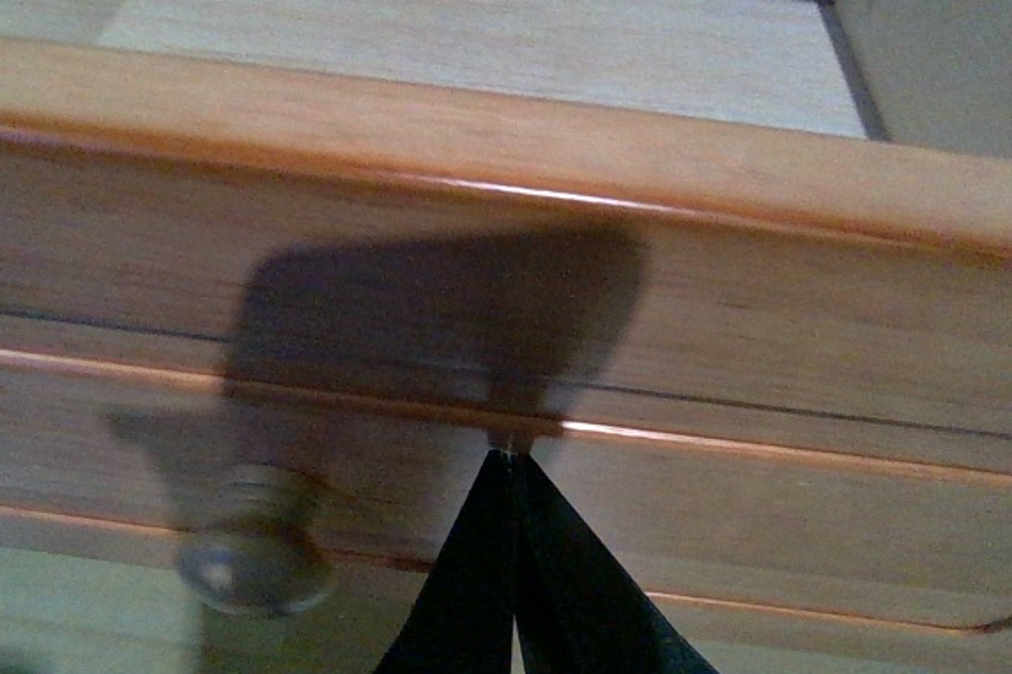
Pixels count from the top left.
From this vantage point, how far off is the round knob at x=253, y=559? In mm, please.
approx. 102 millimetres
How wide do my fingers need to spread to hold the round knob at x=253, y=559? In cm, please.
approx. 1.9 centimetres
